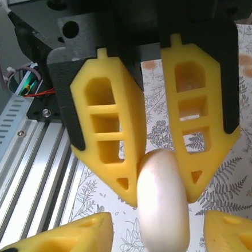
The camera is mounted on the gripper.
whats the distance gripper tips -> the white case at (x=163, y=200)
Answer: The white case at (x=163, y=200) is 0.7 inches away.
